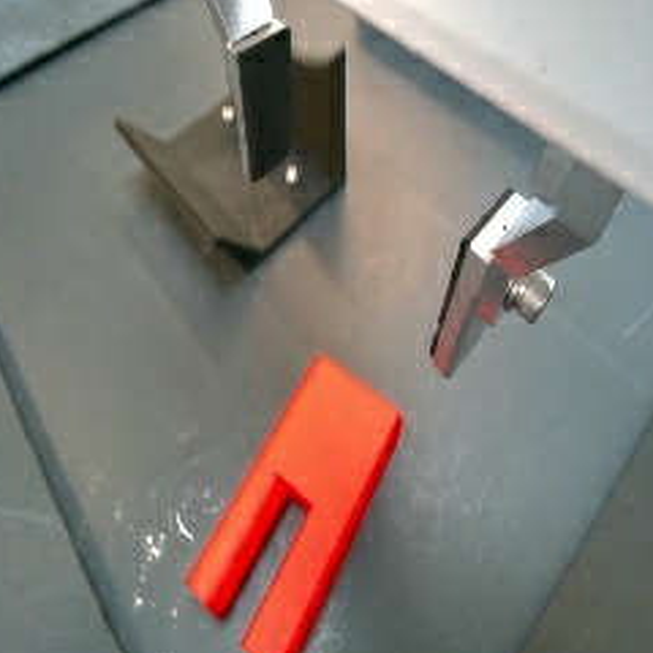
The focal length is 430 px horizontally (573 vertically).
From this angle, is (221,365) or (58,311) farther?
(58,311)

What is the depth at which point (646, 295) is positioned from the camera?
0.822 ft

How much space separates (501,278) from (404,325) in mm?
143

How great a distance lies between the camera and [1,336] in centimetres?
25.9

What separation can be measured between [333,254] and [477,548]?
15.2cm

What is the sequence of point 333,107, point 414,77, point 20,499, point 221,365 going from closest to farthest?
point 20,499
point 221,365
point 333,107
point 414,77

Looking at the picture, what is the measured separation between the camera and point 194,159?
1.021 feet

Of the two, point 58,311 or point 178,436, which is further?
point 58,311

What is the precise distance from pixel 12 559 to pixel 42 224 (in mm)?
193

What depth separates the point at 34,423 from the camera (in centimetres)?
23.2

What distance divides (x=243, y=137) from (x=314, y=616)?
0.479 feet

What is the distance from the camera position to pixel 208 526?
0.204 meters

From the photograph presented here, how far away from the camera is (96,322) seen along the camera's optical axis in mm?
260

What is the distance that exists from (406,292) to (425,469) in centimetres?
8.3

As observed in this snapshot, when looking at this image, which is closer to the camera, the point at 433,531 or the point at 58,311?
the point at 433,531

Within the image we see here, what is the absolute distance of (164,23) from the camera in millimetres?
412

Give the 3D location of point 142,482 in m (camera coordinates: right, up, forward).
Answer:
(-0.094, -0.060, 0.215)

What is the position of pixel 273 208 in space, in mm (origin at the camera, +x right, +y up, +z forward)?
(-36, 60, 286)

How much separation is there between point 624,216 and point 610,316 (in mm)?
67

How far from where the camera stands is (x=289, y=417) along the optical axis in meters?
0.206

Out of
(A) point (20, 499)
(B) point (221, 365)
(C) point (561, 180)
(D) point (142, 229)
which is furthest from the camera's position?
(D) point (142, 229)

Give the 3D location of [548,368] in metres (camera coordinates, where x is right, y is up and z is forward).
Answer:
(0.121, -0.017, 0.233)

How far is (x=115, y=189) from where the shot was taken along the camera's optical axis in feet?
1.027
